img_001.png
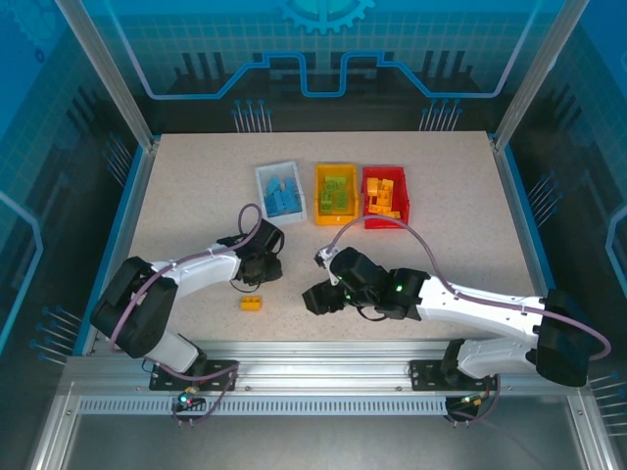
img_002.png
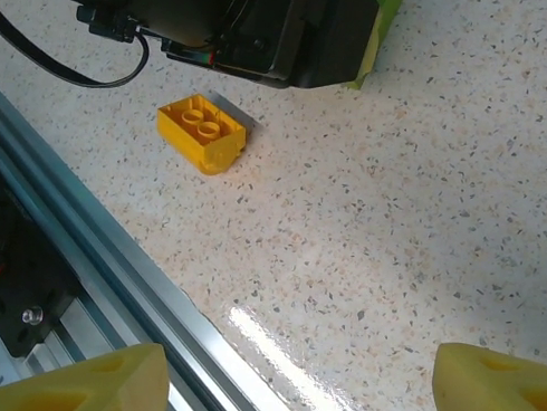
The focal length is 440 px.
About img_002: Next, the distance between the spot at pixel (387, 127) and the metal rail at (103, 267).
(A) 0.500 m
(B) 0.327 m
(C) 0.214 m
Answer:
(C)
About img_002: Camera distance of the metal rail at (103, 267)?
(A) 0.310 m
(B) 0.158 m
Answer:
(A)
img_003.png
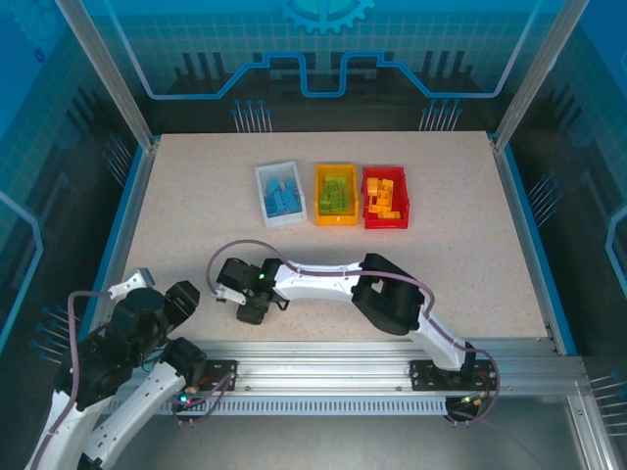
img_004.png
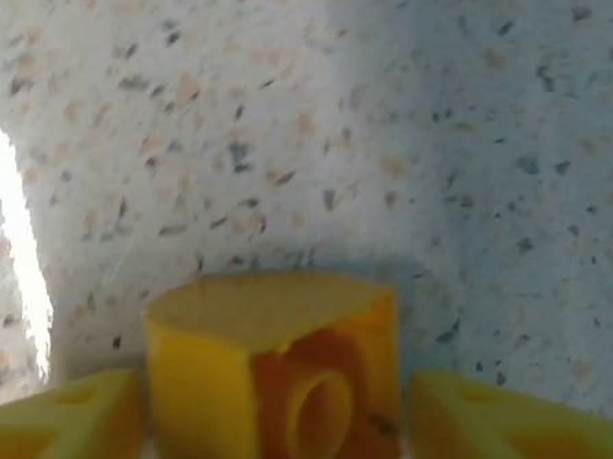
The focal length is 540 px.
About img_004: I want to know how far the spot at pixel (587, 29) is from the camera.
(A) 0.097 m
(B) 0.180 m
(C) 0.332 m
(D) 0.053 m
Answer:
(A)
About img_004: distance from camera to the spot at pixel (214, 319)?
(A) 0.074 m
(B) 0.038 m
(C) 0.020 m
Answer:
(A)
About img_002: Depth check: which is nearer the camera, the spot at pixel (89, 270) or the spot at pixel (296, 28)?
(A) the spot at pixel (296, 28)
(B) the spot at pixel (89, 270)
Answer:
(A)
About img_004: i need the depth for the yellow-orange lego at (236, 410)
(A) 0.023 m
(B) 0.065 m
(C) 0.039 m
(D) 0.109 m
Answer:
(B)
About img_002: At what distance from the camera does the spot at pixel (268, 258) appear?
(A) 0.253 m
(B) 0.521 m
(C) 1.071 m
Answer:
(A)
